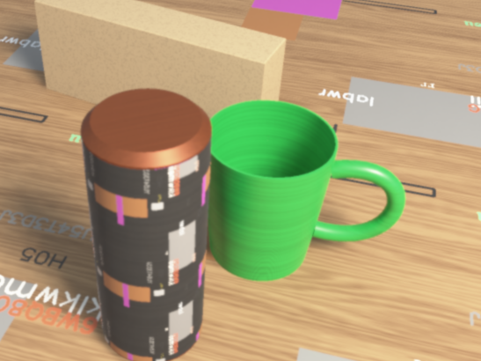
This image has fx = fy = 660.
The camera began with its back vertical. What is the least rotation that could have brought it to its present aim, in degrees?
40
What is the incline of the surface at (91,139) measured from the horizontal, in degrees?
44
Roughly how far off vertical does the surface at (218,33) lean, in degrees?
90
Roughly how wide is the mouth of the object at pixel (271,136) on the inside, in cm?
6.8
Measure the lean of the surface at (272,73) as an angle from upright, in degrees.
0
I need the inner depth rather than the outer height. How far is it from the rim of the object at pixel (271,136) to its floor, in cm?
7.6
